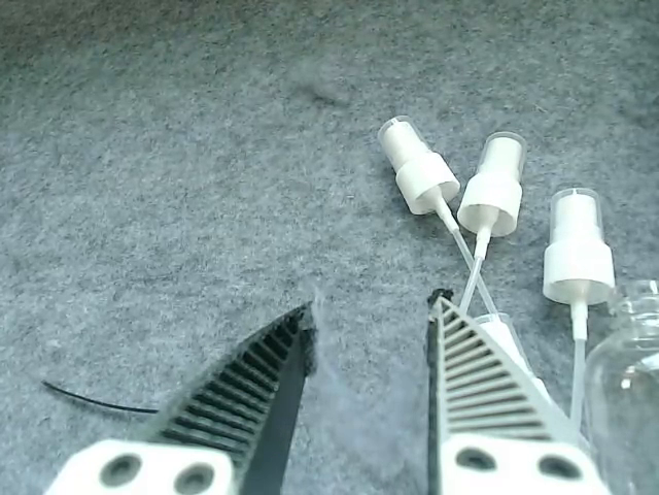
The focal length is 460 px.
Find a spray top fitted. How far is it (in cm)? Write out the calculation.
Position in the image: (424, 177)
Endpoints: (396, 172), (437, 152)
Apparent span = sqrt((437 - 396)^2 + (172 - 152)^2) = 46 px
Actual span ≈ 1.9 cm
Distance = focal length * actual span / apparent span = 460 * 1.9 / 46 = 19.0 cm
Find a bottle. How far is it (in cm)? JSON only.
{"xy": [623, 365], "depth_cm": 16.2}
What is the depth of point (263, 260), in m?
0.213
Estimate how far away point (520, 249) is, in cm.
18.9
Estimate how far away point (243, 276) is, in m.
0.211
